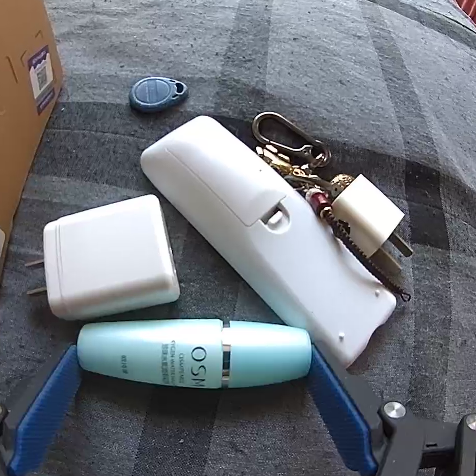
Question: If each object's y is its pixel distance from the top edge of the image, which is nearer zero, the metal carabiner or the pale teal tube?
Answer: the metal carabiner

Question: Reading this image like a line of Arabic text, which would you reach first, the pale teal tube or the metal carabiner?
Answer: the metal carabiner

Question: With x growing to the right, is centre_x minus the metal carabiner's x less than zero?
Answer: yes

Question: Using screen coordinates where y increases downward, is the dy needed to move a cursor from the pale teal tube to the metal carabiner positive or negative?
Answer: negative

